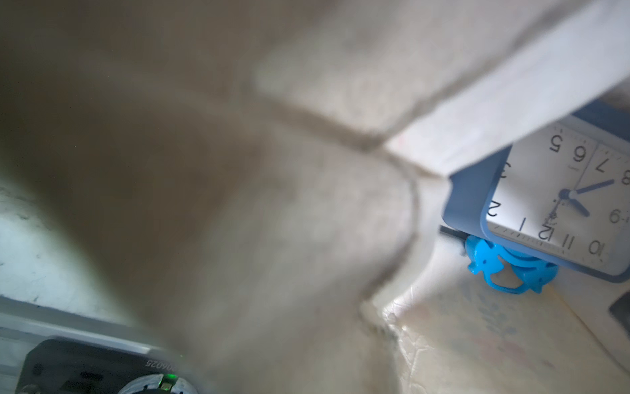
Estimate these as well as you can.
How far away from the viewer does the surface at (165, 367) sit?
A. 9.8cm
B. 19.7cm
B
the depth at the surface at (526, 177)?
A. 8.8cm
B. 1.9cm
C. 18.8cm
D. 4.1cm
C
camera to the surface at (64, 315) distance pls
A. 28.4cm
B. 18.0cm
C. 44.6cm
B
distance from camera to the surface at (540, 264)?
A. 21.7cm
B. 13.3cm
A
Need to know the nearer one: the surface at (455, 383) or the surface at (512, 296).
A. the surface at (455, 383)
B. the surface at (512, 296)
A
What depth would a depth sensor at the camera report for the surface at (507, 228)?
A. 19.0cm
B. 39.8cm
A
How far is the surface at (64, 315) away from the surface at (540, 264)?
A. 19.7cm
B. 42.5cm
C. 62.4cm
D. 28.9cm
B
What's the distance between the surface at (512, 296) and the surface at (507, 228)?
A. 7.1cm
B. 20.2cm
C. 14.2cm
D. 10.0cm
D
